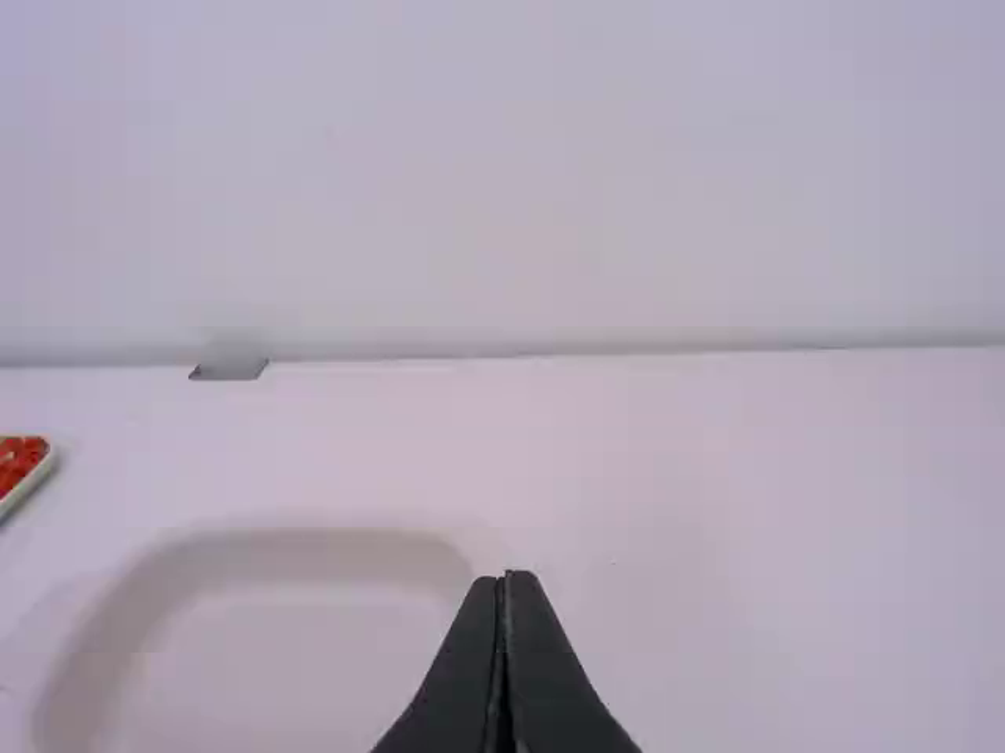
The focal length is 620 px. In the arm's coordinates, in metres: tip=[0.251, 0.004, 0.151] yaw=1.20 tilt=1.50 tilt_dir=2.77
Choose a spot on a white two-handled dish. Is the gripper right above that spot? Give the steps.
White two-handled dish: pixel (253, 629)
Spot straight below the gripper: below the image
Offset right in the image ≈ -0.135 m
Offset up in the image ≈ 0.146 m
Image right, in the arm's axes = (cos(yaw), sin(yaw)) = (cos(1.20), sin(1.20)) = (0.362, 0.932)
Image up, in the arm's axes = (-sin(yaw), cos(yaw)) = (-0.932, 0.362)
Move = offset right * image right + offset up * image up = -0.135 * (0.362, 0.932) + 0.146 * (-0.932, 0.362) = (-0.185, -0.073) m
Target = tip + move = (0.251, 0.004) + (-0.185, -0.073) = (0.066, -0.069) m
Length of the move = sqrt((-0.185)^2 + (-0.073)^2) = 0.199 m
Lined up (within 0.02 m)? 0.199 >= 0.02, so no
